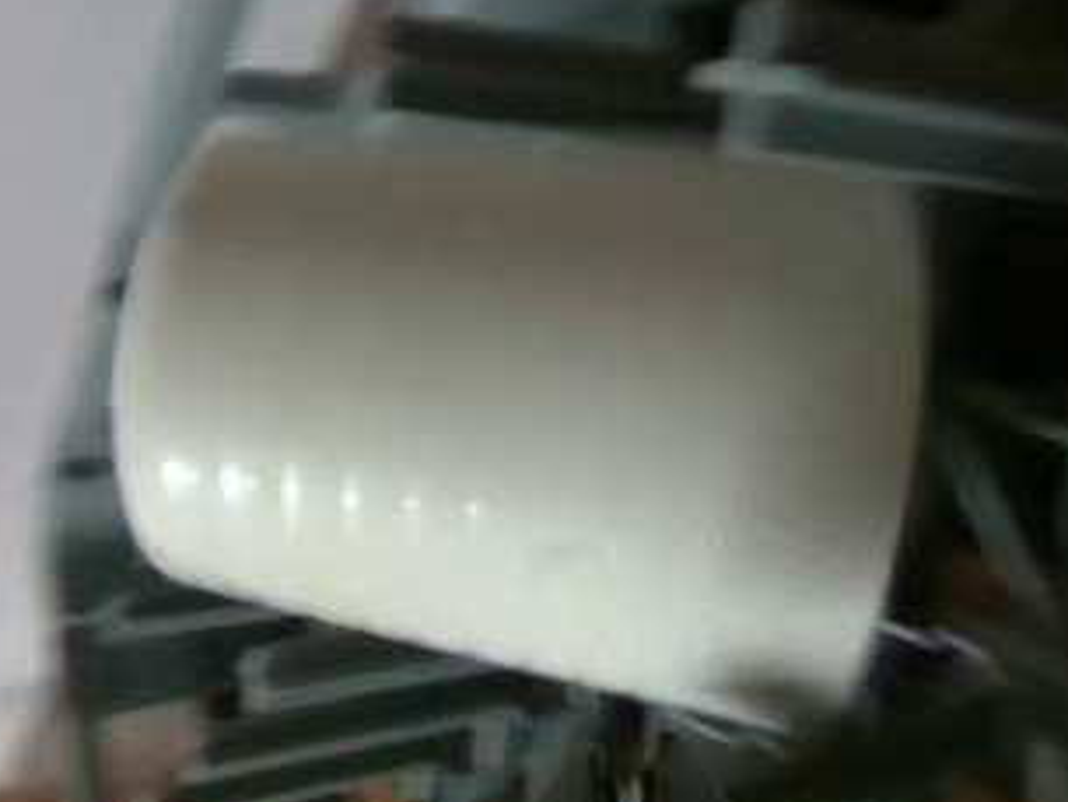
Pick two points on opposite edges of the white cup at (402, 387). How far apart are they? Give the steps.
Real size ≈ 8.2 cm
Endpoints: (121, 344), (910, 467)
Apparent size = √((910 − 121)² + (467 − 344)²) = 799 px
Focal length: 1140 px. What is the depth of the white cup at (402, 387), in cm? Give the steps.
Distance = focal length × real size ÷ apparent size = 1140 × 8.2 ÷ 799 = 11.7 cm
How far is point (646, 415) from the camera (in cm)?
11.0
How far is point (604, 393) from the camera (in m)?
0.110
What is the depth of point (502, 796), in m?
0.298
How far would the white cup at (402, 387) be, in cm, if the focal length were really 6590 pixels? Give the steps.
Distance = focal length × real size ÷ apparent size = 6590 × 8.2 ÷ 799 = 67.6 cm
